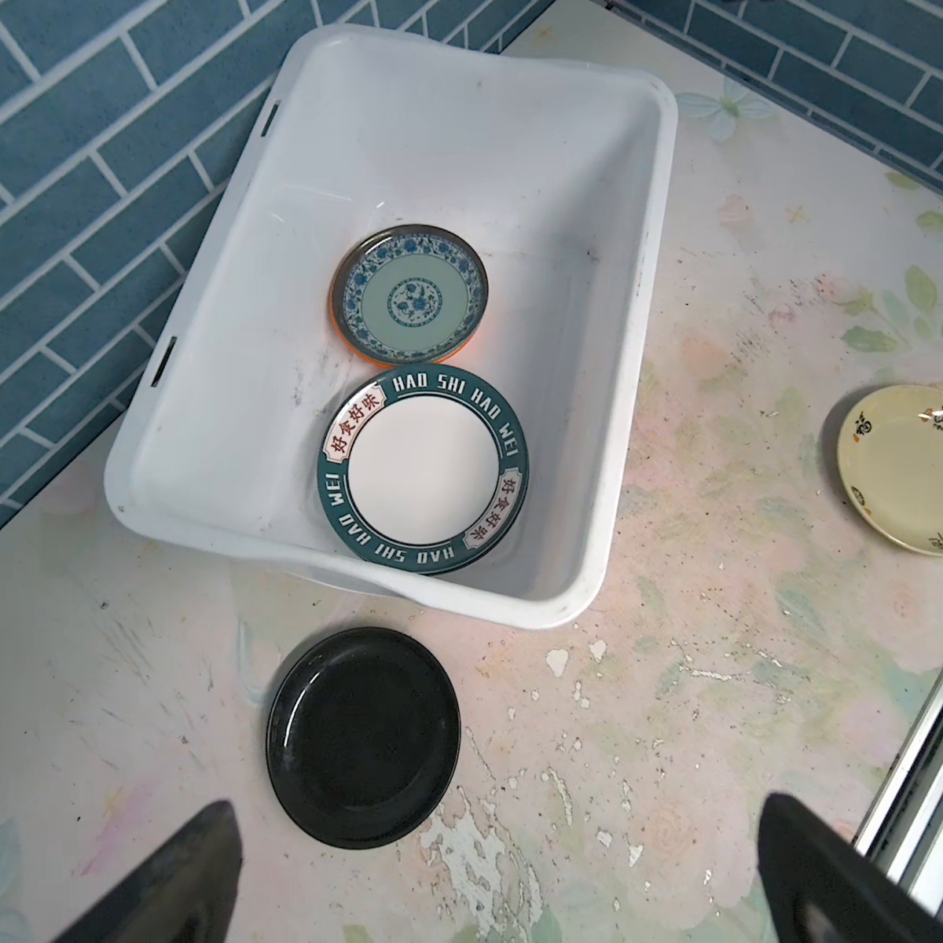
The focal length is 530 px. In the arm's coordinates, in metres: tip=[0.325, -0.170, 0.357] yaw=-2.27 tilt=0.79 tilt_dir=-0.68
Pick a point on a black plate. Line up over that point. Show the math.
Black plate: pixel (361, 732)
Where the gripper would land: (499, 734)
Gap right in the picture: about -0.108 m
Gap up in the picture: about 0.002 m
Picture right, in the arm's axes = (cos(yaw), sin(yaw)) = (cos(-2.27), sin(-2.27)) = (-0.644, -0.765)
Picture up, in the arm's axes = (-sin(yaw), cos(yaw)) = (0.765, -0.644)
Move = gap right * picture right + gap up * picture up = -0.108 * (-0.644, -0.765) + 0.002 * (0.765, -0.644) = (0.071, 0.081) m
Target = tip + move = (0.325, -0.170) + (0.071, 0.081) = (0.396, -0.089) m
Distance to move = sqrt(0.071^2 + 0.081^2) = 0.108 m
Lined up before the move (within 0.02 m)? 0.108 >= 0.02, so no
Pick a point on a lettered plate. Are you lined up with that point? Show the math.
Lettered plate: pixel (424, 443)
Where the gripper would land: (499, 734)
Gap right in the picture: about -0.064 m
Gap up in the picture: about 0.224 m
Picture right, in the arm's axes = (cos(yaw), sin(yaw)) = (cos(-2.27), sin(-2.27)) = (-0.644, -0.765)
Picture up, in the arm's axes = (-sin(yaw), cos(yaw)) = (0.765, -0.644)
Move = gap right * picture right + gap up * picture up = -0.064 * (-0.644, -0.765) + 0.224 * (0.765, -0.644) = (0.213, -0.095) m
Target = tip + move = (0.325, -0.170) + (0.213, -0.095) = (0.538, -0.265) m
Distance to move = sqrt(0.213^2 + (-0.095)^2) = 0.233 m
Lined up (within 0.02 m)? 0.233 >= 0.02, so no
